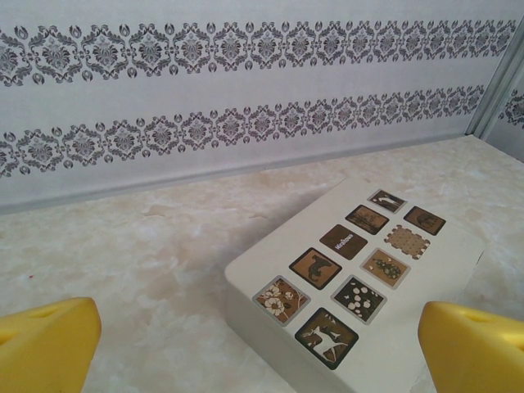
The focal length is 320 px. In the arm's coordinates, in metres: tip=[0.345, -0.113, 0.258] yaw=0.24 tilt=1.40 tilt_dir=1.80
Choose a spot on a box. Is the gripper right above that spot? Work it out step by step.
Box: at (326, 298)
Spot straight below the gripper: below the image
Offset right in the image ≈ 0.072 m
Offset up in the image ≈ 0.126 m
Image right, in the arm's axes = (cos(yaw), sin(yaw)) = (cos(0.24), sin(0.24)) = (0.971, 0.238)
Image up, in the arm's axes = (-sin(yaw), cos(yaw)) = (-0.238, 0.971)
Move = offset right * image right + offset up * image up = 0.072 * (0.971, 0.238) + 0.126 * (-0.238, 0.971) = (0.040, 0.139) m
Goal = tip + move = (0.345, -0.113) + (0.040, 0.139) = (0.385, 0.026) m
Length of the move = sqrt(0.040^2 + 0.139^2) = 0.145 m
Lined up (within 0.02 m)? 0.145 >= 0.02, so no
